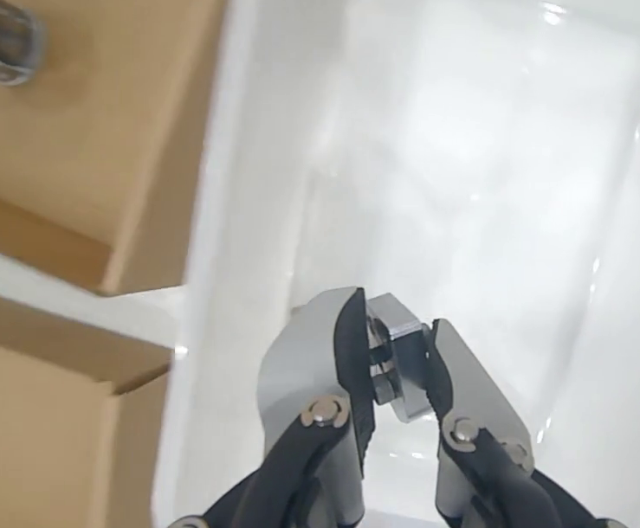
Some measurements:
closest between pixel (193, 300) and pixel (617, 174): pixel (193, 300)
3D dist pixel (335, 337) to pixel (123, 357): 0.159 meters
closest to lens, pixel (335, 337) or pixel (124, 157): pixel (335, 337)
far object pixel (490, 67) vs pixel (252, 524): pixel (490, 67)
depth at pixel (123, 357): 0.223 meters
